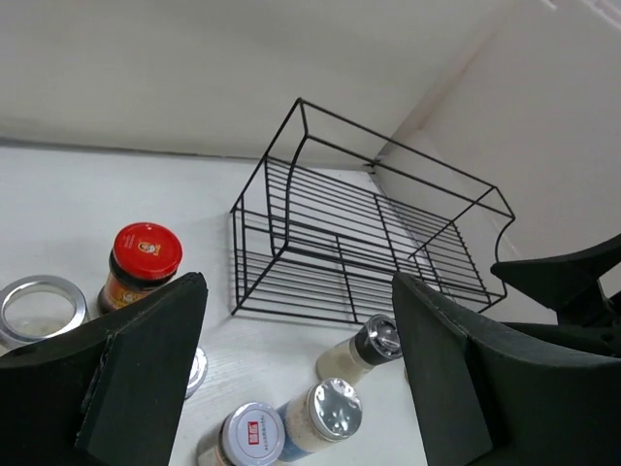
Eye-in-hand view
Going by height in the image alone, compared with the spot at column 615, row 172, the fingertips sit lower.
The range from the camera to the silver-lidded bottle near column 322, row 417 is 35.3 cm.
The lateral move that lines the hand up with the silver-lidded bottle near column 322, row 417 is 1.4 cm right.
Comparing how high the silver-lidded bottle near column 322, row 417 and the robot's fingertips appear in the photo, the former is lower.
